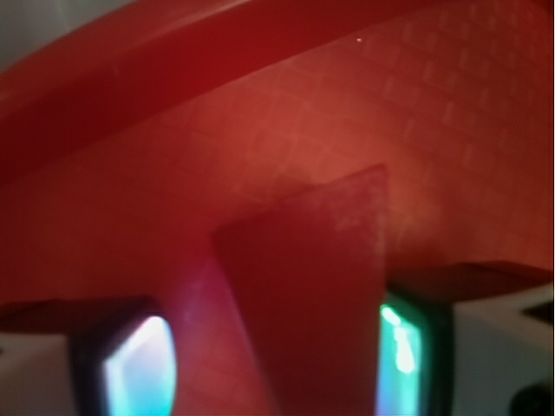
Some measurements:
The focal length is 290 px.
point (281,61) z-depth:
6.8 centimeters.
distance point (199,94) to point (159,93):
0.9 centimeters.
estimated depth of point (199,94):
6.7 centimeters.
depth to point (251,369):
6.5 centimeters.
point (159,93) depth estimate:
6.3 centimeters.
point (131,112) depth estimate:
6.4 centimeters.
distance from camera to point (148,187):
6.7 centimeters.
